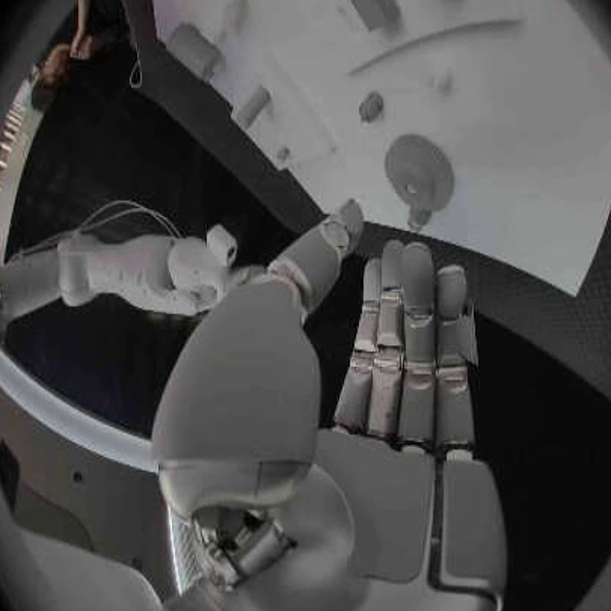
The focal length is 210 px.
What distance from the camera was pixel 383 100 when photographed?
113 millimetres

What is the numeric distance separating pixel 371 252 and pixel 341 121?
0.802 ft

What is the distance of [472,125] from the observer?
0.080 meters

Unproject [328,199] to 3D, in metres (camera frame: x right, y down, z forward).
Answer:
(0.036, -0.141, 0.328)

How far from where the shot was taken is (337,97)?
0.451 ft

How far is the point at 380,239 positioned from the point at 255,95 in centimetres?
24.2

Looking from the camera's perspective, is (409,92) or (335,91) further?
(335,91)

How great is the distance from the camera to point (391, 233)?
0.905 ft

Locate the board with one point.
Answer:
(534,133)

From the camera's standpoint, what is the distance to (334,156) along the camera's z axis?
216 millimetres

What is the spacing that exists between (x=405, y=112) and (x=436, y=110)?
0.079 feet

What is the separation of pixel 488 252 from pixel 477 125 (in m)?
0.108

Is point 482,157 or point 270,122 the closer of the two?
point 482,157

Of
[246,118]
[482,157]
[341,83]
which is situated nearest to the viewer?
[482,157]

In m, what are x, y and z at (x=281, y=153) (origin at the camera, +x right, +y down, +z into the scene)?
(-0.037, -0.172, 0.265)

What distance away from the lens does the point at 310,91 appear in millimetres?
148

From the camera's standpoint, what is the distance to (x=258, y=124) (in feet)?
0.764

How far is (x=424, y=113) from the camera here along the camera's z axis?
10.0 centimetres
